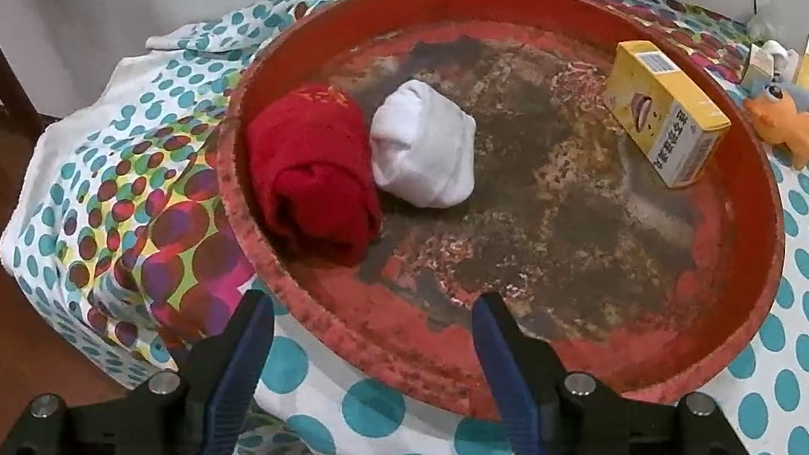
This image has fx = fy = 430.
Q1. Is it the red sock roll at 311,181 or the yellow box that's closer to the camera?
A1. Looks like the red sock roll.

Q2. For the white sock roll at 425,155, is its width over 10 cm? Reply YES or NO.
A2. NO.

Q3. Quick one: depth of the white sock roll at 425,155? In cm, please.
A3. The camera is 19.3 cm from the white sock roll at 425,155.

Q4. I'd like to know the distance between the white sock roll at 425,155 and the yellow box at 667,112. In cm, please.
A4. Somewhere around 15.0 cm.

